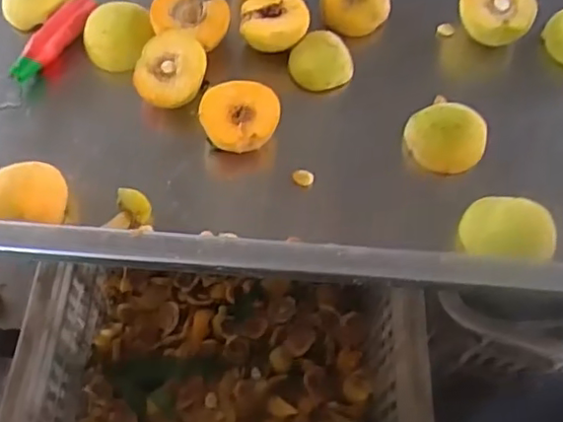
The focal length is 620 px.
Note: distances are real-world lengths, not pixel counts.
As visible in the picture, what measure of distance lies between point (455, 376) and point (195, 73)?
0.441 m

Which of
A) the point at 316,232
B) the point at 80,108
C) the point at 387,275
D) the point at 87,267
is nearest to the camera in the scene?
the point at 387,275

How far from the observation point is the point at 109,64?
504 mm

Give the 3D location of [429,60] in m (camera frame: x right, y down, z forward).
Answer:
(0.134, -0.136, 0.568)

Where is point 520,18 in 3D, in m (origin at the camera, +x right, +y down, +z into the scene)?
(0.197, -0.160, 0.523)

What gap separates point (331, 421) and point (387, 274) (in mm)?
337

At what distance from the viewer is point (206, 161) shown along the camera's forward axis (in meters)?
0.491

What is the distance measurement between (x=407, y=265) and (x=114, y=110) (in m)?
0.273

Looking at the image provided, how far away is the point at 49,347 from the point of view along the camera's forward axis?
1.884 feet

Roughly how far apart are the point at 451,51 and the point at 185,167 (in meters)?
0.264

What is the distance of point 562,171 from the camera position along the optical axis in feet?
1.619

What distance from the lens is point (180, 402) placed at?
68.3cm

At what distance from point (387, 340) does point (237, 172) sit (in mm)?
270

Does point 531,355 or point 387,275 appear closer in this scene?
point 387,275

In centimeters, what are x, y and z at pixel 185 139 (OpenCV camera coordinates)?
(-7.7, -5.8, 49.5)

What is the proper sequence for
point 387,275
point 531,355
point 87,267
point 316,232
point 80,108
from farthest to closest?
point 87,267 > point 531,355 > point 80,108 > point 316,232 > point 387,275

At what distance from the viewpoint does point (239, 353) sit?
692 millimetres

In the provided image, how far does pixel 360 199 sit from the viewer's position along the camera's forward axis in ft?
1.589

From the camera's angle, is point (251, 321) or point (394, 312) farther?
point (251, 321)

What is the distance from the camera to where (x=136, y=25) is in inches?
20.01

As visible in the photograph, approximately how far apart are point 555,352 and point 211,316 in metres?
0.368

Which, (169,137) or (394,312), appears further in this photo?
(394,312)

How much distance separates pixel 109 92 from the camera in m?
0.517
